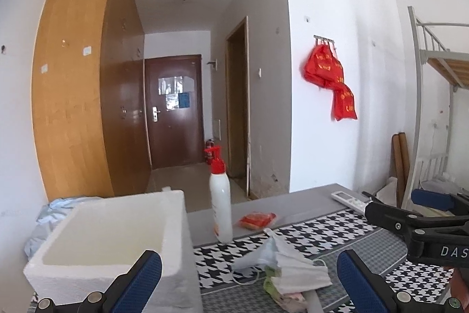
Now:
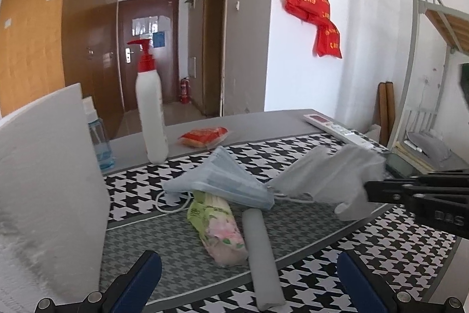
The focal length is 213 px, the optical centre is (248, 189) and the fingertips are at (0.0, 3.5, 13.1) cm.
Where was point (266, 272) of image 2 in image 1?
out of view
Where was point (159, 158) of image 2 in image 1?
[227, 239]
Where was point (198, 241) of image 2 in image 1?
[272, 300]
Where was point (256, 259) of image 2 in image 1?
[311, 308]
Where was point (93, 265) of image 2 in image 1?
out of view
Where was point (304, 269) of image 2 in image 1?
[340, 312]
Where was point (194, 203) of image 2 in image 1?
[268, 277]
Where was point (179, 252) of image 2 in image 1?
[261, 308]
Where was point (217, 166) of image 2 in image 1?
[275, 247]
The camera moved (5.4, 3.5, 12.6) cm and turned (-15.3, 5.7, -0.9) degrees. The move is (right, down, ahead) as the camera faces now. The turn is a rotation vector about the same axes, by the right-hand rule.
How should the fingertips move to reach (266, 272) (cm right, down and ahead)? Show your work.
Match in image 1: out of view, so can't triangulate
Depth by eye ≈ 17.1 cm
Right of the camera ≈ 1.5 cm
Down from the camera ≈ 7.0 cm
Offset = (right, down, depth) - fingertips = (1.5, 7.0, 17.1) - (0.0, 3.5, 13.1) = (1.5, 3.5, 4.0) cm
Between the fingers? no
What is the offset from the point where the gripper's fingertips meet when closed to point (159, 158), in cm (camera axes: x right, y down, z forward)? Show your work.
Match in image 1: (227, 239)
Lens distortion: too large to triangulate
Depth by eye ≈ 31.4 cm
Right of the camera ≈ -14.1 cm
Down from the camera ≈ -5.0 cm
Offset = (right, down, depth) - fingertips = (-14.1, -5.0, 31.4) - (0.0, 3.5, 13.1) = (-14.1, -8.5, 18.3) cm
Between the fingers? no
